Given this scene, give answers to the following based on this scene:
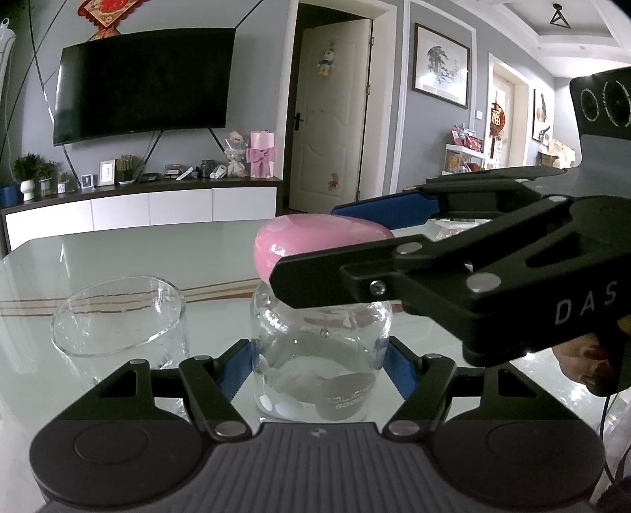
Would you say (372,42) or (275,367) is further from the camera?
(372,42)

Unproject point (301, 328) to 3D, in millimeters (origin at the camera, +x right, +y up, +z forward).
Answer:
(-7, -22, 118)

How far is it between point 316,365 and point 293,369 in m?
0.01

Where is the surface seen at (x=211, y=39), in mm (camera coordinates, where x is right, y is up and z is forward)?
(-615, 1341, 1202)

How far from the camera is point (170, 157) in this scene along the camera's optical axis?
5.005ft

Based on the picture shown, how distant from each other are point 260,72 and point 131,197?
1067mm

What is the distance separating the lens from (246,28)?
131.1 centimetres

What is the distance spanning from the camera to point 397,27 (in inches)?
58.14

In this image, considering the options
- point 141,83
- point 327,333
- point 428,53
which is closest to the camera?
point 327,333

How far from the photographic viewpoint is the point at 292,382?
124mm

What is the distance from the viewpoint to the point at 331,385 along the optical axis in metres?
0.12

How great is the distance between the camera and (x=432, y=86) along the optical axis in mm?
1764

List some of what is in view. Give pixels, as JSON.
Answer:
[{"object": "glass table", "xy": [118, 253]}, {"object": "pink dotted cap", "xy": [316, 241]}, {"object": "clear glass bottle", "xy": [320, 355]}, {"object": "empty glass cup", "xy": [114, 316]}]

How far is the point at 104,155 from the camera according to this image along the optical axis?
1.33 metres

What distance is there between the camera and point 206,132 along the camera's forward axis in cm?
153.8

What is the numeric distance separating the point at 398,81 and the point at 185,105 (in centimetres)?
139.6

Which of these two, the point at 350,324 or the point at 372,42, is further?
the point at 372,42

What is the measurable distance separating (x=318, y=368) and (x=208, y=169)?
1.69 m
